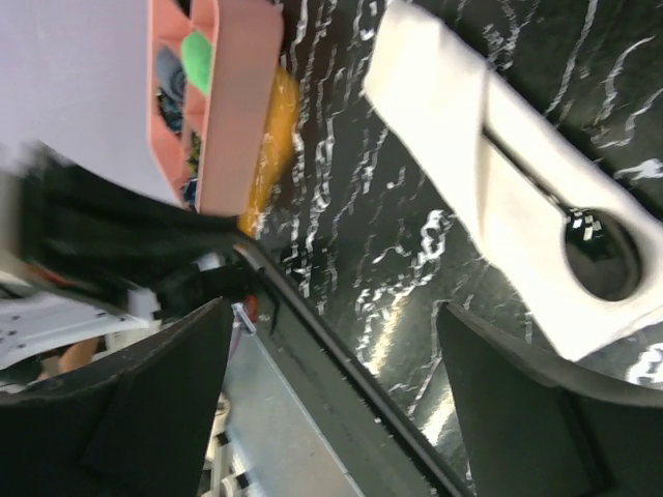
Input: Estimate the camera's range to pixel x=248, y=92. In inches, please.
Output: Close to 18.5 in.
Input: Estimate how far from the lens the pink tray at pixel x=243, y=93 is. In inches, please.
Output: It's 18.3 in away.
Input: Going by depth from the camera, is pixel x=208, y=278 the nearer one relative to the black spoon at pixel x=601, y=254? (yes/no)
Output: no
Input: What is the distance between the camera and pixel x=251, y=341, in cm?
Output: Around 69.2 cm.
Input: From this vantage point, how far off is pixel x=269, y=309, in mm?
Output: Roughly 602 mm.
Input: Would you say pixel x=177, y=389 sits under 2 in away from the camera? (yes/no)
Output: no
